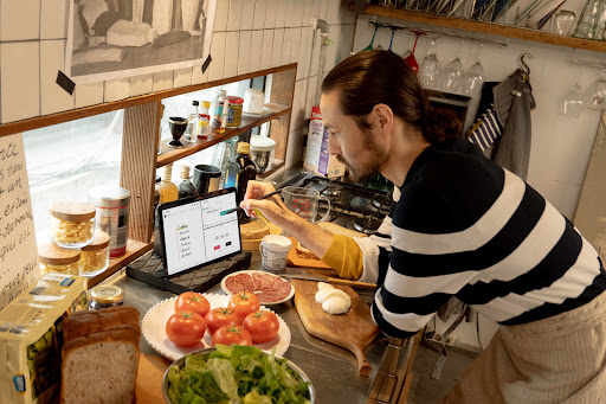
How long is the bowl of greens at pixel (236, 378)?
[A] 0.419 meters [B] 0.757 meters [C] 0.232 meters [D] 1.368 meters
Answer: C
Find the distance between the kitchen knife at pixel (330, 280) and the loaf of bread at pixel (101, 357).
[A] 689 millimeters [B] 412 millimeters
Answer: A
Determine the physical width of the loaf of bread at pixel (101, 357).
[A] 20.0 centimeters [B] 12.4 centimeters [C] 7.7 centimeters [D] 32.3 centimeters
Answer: B
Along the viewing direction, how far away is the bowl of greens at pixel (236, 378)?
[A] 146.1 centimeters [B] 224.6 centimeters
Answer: A
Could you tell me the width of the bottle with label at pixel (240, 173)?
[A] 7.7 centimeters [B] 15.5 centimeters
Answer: A
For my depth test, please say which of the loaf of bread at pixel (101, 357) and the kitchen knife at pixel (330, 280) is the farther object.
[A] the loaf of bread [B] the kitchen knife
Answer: B
